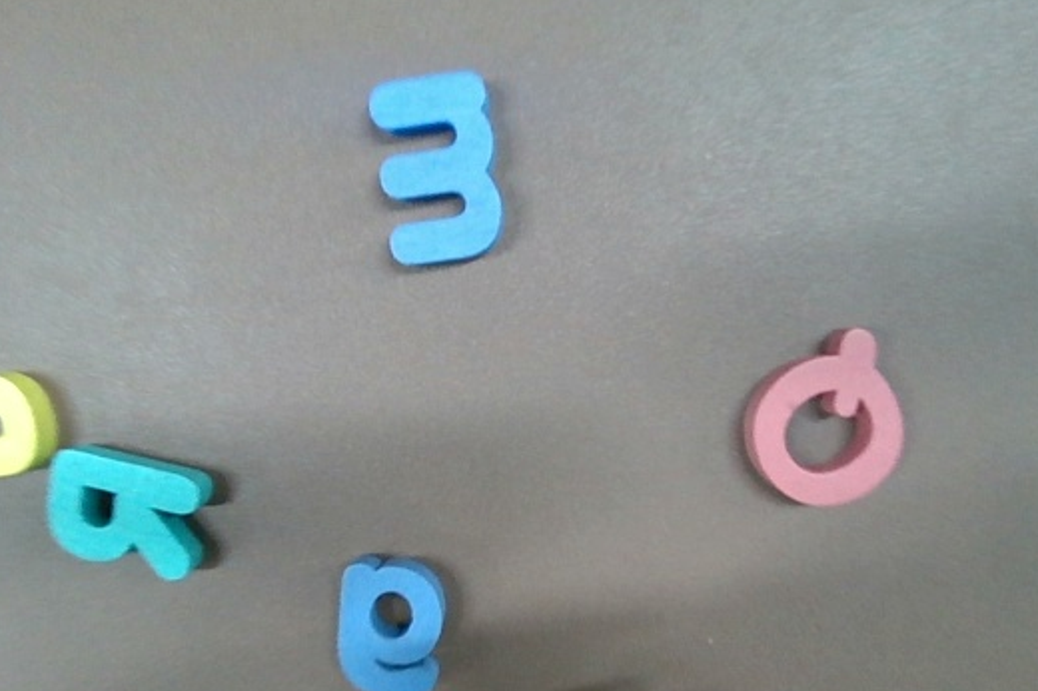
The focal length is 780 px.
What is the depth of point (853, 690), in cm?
18.8
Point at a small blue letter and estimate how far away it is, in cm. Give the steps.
Position in the image: (386, 658)
Edge pixels: (339, 624), (439, 633)
Span in the image = sqrt((439 - 339)**2 + (633 - 624)**2) = 100 px
Physical span ~ 2.4 cm
Depth = focal length * physical span / span in the image = 780 * 2.4 / 100 = 18.7 cm
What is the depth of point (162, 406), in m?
0.18
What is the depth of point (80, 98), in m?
0.17
